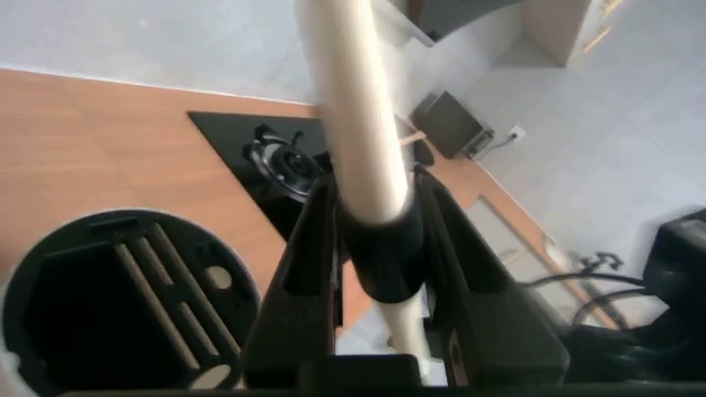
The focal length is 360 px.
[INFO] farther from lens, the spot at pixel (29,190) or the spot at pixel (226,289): The spot at pixel (29,190)
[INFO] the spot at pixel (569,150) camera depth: 152.4 cm
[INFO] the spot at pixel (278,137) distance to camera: 82.6 cm
